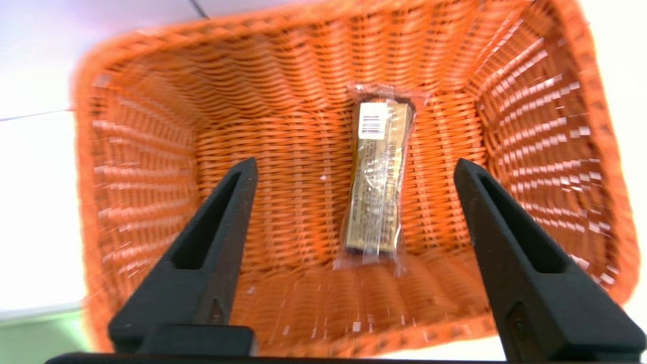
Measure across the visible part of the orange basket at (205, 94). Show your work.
Real size ≈ 29.4 cm
Edges: (82, 220), (613, 136)
Apparent size = sqrt((613 - 82)^2 + (220 - 136)^2) = 538 px
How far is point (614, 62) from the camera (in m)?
0.272
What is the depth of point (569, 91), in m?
0.184
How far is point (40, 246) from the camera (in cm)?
27.8
